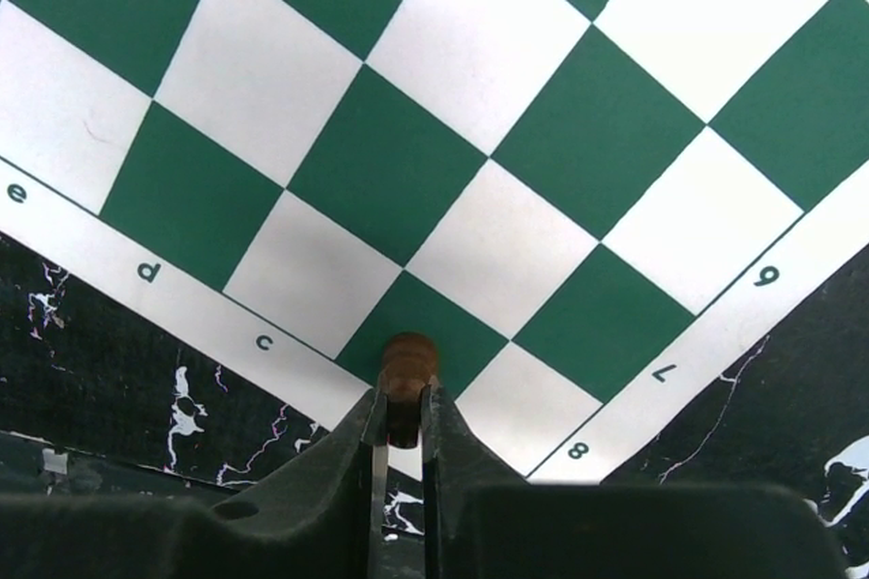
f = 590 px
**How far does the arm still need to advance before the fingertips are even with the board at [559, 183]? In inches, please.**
1.6

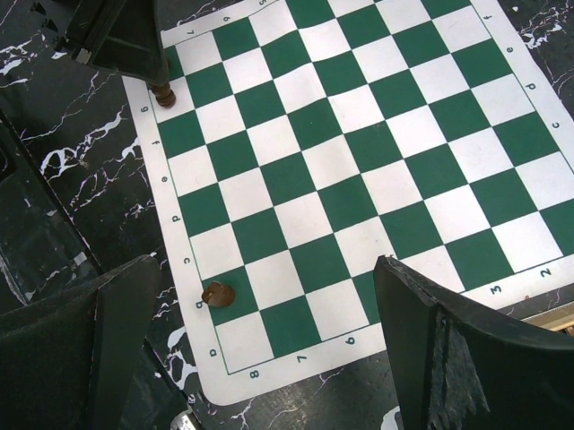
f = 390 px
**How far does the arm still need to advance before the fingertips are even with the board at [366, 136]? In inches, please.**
6.8

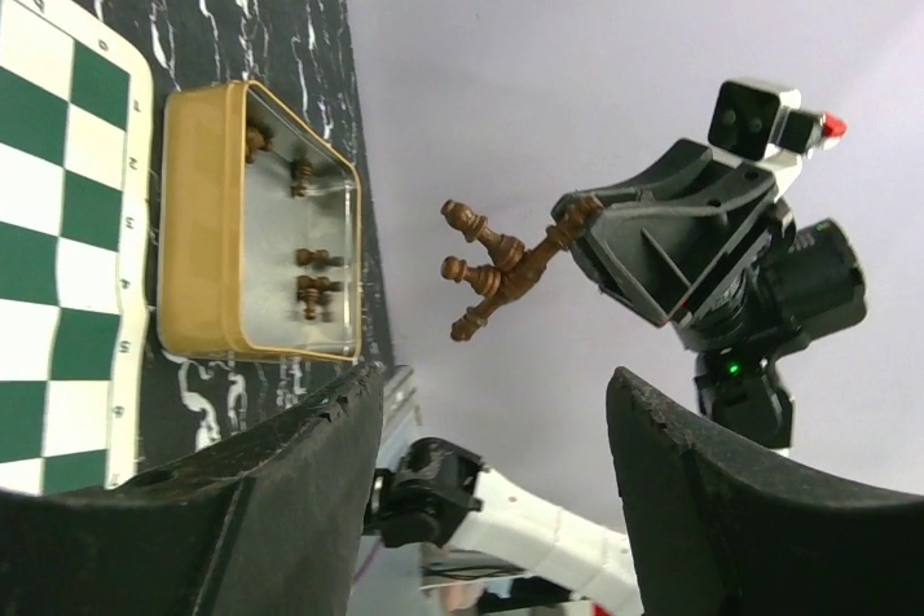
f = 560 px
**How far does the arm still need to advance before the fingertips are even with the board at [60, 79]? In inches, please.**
7.7

